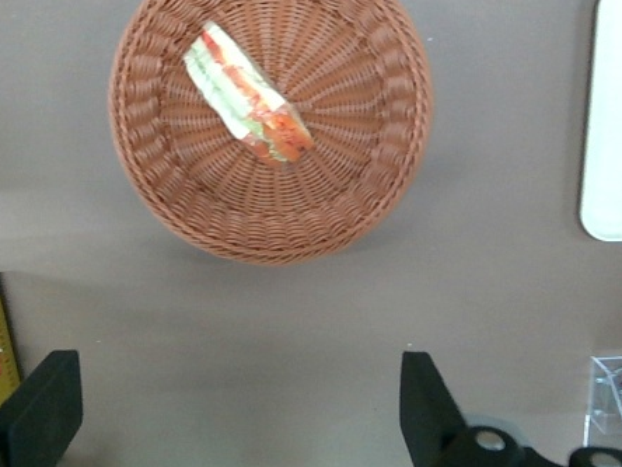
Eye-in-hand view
**Question:** On a crowded shelf, which would be harder to squeeze into a gap, the sandwich or the basket @ column 170, row 192?
**Answer:** The basket

**Question:** Which would take fewer copies to span the length of a table: the sandwich or the basket @ column 170, row 192?
**Answer:** The basket

